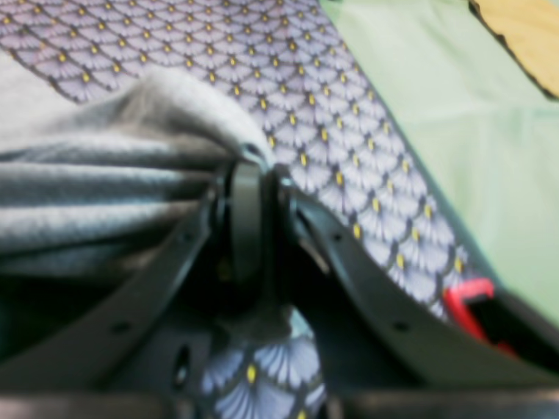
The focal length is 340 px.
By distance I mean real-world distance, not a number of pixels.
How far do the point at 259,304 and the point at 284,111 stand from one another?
0.637 ft

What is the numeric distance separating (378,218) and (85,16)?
316mm

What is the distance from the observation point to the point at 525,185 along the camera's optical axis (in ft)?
0.883

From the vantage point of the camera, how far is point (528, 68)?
0.407m

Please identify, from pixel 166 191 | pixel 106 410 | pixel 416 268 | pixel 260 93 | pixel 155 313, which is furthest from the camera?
pixel 260 93

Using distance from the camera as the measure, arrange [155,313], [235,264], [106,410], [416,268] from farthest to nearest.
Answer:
[416,268] → [235,264] → [155,313] → [106,410]

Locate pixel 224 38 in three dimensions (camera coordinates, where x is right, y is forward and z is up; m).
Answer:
(-0.054, 0.323, 0.165)

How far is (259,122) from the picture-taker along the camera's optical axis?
0.255 metres

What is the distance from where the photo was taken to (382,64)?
0.344 metres

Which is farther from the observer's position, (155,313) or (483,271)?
(483,271)

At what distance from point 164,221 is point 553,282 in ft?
0.789

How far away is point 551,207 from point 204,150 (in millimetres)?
272

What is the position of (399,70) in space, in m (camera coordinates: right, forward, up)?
(0.120, 0.343, 0.140)

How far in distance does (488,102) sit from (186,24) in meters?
0.306

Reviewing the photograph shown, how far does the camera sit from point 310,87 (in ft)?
0.949

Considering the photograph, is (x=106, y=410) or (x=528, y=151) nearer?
(x=106, y=410)

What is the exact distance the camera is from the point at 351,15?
0.410 m

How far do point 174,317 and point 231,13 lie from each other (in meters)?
0.370

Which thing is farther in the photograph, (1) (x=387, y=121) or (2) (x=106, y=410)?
(1) (x=387, y=121)

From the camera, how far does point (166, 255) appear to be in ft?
0.250

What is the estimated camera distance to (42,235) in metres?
0.108

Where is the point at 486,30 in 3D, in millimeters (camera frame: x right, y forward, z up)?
(284, 474, 247)

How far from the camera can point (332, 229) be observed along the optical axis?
3.35 inches
